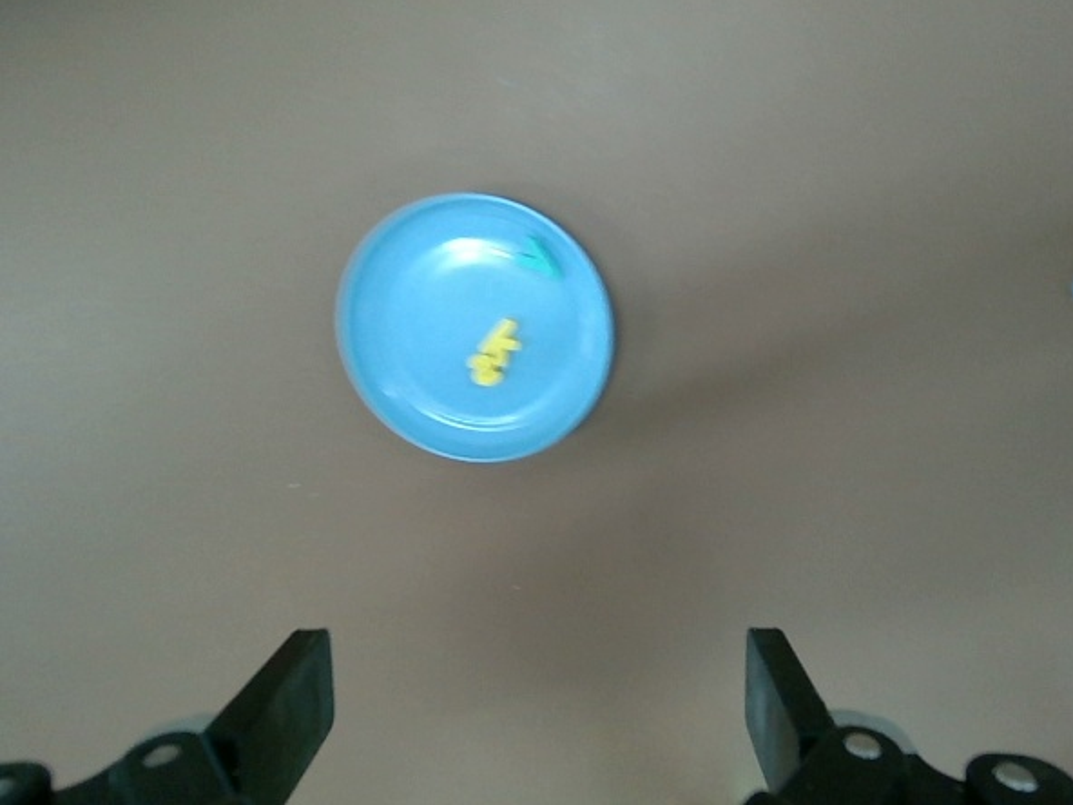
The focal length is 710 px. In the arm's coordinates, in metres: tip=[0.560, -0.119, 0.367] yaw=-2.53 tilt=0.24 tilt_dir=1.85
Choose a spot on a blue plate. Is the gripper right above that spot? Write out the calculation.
Blue plate: pixel (473, 320)
Going straight down, the gripper lands at: (609, 312)
Error right in the image ≈ -0.102 m
Error up in the image ≈ -0.009 m
Image right, in the arm's axes = (cos(yaw), sin(yaw)) = (cos(-2.53), sin(-2.53)) = (-0.819, -0.574)
Image up, in the arm's axes = (-sin(yaw), cos(yaw)) = (0.574, -0.819)
Move = error right · image right + error up · image up = -0.102 · (-0.819, -0.574) + (-0.009) · (0.574, -0.819) = (0.078, 0.066) m
Target = tip + move = (0.560, -0.119) + (0.078, 0.066) = (0.638, -0.053) m
Length of the move = √(0.078² + 0.066²) = 0.102 m
Lined up (within 0.02 m)? 0.102 ≥ 0.02, so no
